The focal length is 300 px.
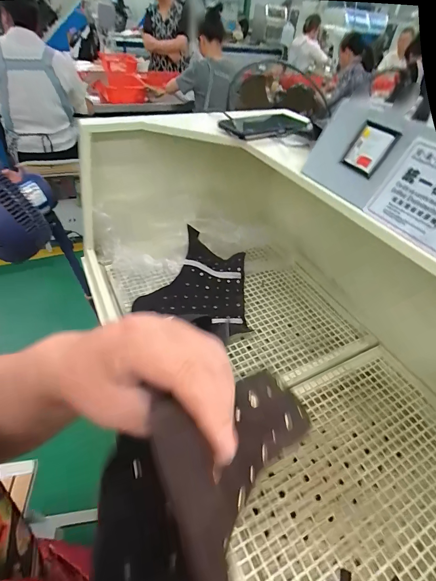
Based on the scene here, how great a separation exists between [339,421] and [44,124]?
170.5cm

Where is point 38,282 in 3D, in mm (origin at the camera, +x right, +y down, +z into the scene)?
(-1041, -47, 1734)

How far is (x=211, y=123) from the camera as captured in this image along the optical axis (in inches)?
27.44

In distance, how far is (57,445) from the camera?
51.2cm

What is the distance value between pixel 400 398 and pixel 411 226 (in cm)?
33.5

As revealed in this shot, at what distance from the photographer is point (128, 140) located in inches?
23.67

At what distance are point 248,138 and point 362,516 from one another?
0.594 m

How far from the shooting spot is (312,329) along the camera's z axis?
613 millimetres

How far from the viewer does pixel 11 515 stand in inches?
7.49

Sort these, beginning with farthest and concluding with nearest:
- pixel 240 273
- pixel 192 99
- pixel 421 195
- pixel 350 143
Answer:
pixel 192 99 > pixel 240 273 > pixel 350 143 > pixel 421 195

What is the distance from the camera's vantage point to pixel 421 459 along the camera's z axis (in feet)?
1.454

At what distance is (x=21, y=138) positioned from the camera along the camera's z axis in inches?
57.88

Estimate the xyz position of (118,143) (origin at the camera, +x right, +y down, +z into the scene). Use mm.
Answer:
(-199, -294, 598)

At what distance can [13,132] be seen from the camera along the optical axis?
1417 mm

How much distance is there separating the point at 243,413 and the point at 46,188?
0.937 meters

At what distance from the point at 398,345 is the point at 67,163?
160.6 cm

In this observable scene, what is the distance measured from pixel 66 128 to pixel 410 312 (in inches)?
65.89

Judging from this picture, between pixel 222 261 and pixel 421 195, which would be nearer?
pixel 421 195

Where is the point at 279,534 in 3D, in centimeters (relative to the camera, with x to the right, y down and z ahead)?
(7.5, 29.9, 36.6)

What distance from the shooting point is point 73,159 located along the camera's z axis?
1468 millimetres

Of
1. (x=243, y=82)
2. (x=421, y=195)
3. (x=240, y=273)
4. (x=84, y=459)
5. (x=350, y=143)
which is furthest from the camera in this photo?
(x=243, y=82)

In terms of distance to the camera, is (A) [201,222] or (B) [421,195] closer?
(B) [421,195]

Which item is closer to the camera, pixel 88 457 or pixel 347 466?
pixel 347 466
